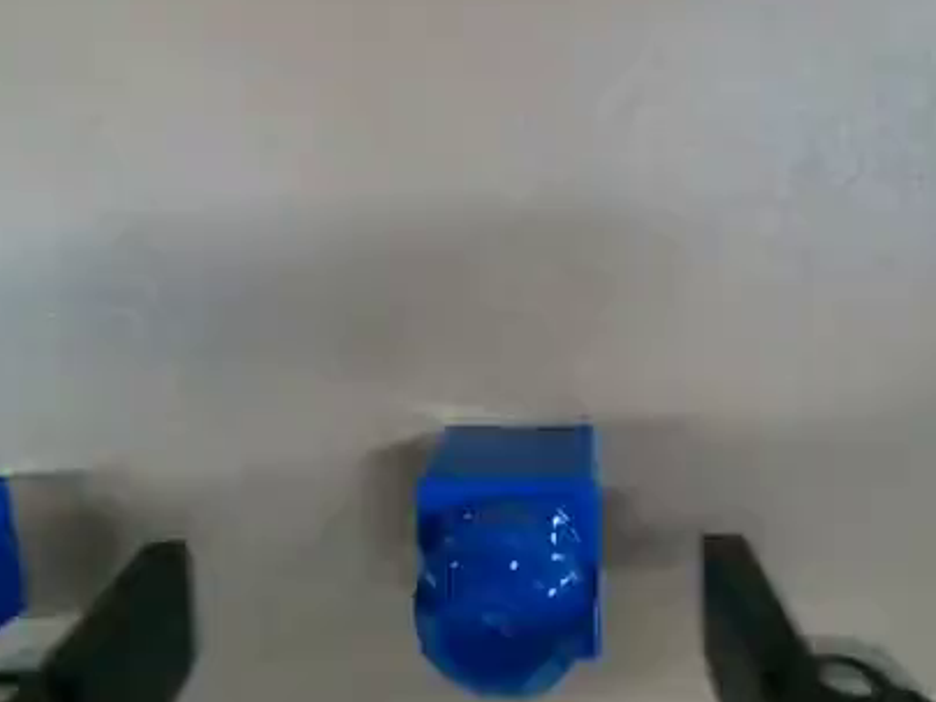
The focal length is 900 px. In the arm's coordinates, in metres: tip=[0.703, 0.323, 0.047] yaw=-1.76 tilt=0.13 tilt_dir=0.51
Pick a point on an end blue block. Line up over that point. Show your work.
End blue block: at (506, 578)
Spot straight below the gripper: (454, 545)
Gap right in the image ≈ 0.010 m
Gap up in the image ≈ 0.000 m
Image right, in the arm's axes = (cos(yaw), sin(yaw)) = (cos(-1.76), sin(-1.76)) = (-0.188, -0.982)
Image up, in the arm's axes = (-sin(yaw), cos(yaw)) = (0.982, -0.188)
Move = gap right * image right + gap up * image up = 0.010 * (-0.188, -0.982) + 0.000 * (0.982, -0.188) = (-0.002, -0.010) m
Goal = tip + move = (0.703, 0.323) + (-0.002, -0.010) = (0.701, 0.313) m
Distance to move = sqrt((-0.002)^2 + (-0.010)^2) = 0.010 m
Lined up before the move (within 0.02 m)? 0.010 < 0.02, so yes
